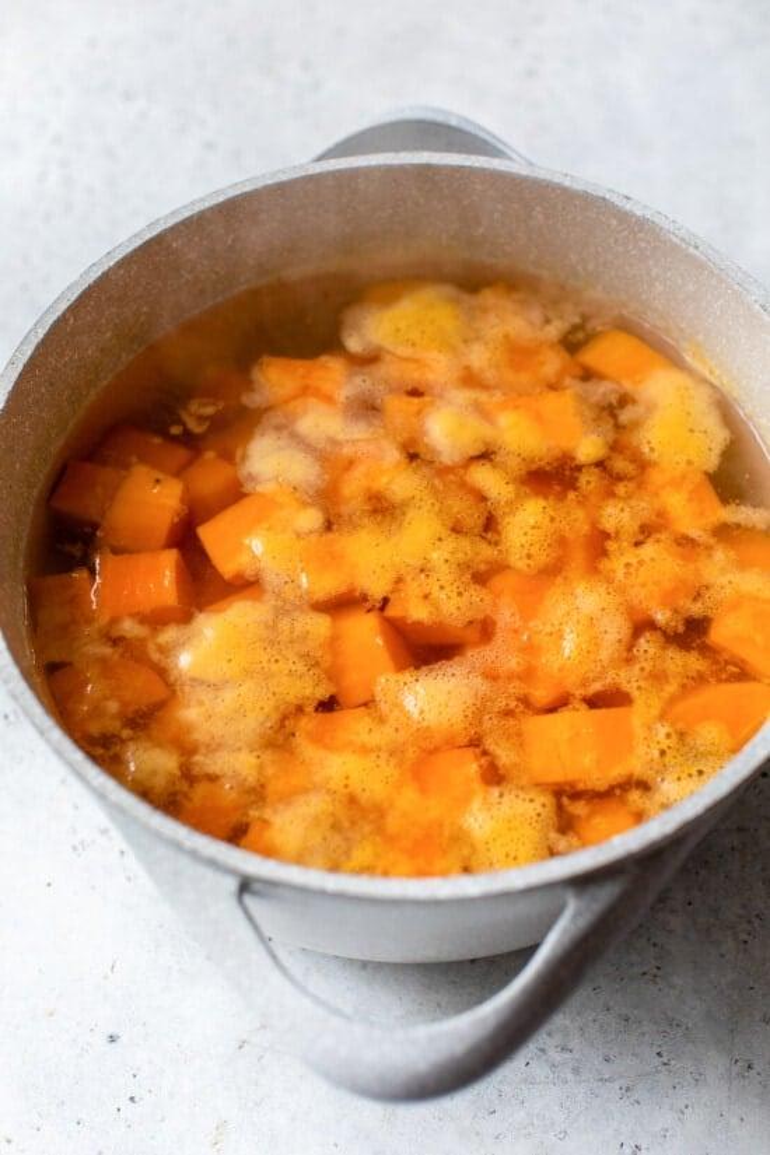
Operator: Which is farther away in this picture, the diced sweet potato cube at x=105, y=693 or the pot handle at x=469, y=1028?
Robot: the diced sweet potato cube
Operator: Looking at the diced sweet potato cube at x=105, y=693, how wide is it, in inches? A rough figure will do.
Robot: 1 in
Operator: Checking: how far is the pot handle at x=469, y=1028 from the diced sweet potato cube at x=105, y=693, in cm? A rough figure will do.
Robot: 19 cm
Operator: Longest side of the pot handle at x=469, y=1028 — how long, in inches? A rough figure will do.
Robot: 5 in
